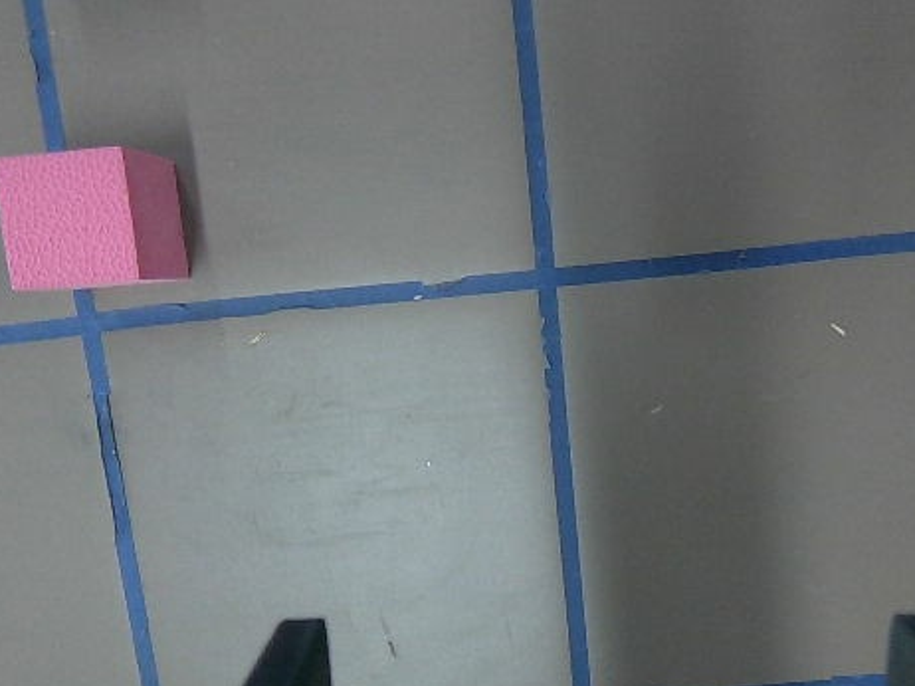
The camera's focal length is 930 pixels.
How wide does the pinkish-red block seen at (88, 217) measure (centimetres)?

8.1 cm.

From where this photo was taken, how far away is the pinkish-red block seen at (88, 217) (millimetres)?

412 mm.

